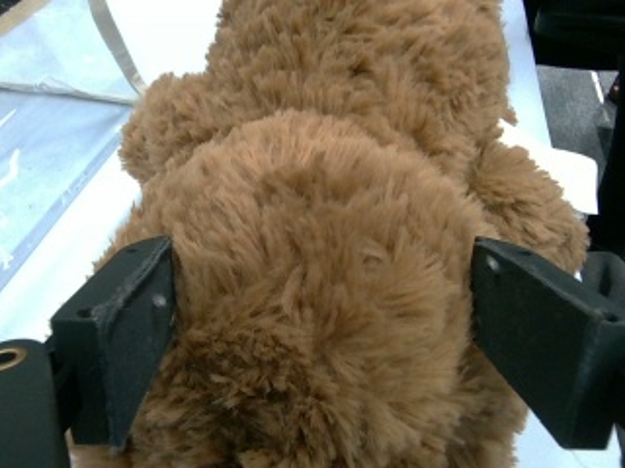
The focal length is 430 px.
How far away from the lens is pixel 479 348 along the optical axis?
0.316 feet

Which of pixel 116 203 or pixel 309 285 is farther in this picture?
pixel 116 203

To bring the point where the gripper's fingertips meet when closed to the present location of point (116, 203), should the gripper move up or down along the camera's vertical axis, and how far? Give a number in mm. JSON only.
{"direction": "up", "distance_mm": 27}

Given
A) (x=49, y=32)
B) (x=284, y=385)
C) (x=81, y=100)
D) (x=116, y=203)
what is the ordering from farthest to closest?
1. (x=49, y=32)
2. (x=81, y=100)
3. (x=116, y=203)
4. (x=284, y=385)

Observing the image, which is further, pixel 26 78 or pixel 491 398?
pixel 26 78

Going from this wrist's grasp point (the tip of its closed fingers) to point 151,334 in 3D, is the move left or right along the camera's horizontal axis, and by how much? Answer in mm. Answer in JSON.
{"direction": "left", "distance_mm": 32}

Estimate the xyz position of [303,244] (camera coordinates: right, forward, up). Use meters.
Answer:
(-0.002, 0.086, -0.002)

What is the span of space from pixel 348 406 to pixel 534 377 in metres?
0.03

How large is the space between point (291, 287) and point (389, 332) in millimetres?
21

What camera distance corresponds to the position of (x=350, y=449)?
0.08 meters

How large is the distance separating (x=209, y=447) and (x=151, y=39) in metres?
0.41

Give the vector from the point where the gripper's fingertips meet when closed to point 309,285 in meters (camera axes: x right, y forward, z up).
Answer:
(-0.002, -0.030, -0.003)

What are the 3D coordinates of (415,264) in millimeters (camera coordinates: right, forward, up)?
(21, 89, -6)

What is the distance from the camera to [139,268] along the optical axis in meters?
0.07

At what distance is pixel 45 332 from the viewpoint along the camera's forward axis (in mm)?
203

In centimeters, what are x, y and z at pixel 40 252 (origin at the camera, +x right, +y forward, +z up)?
(-15.8, 23.4, -1.1)

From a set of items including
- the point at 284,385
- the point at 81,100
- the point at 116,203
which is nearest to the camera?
the point at 284,385

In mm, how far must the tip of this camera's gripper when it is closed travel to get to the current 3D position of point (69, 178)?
234

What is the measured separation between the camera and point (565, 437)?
0.235ft

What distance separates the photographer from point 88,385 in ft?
0.20

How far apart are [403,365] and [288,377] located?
23 millimetres

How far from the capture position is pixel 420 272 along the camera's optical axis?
0.293ft

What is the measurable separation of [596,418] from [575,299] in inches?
0.74

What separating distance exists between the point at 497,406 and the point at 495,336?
1.9 cm

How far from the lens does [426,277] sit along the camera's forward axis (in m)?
0.09

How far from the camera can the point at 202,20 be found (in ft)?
1.37

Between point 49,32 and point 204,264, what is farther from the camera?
point 49,32
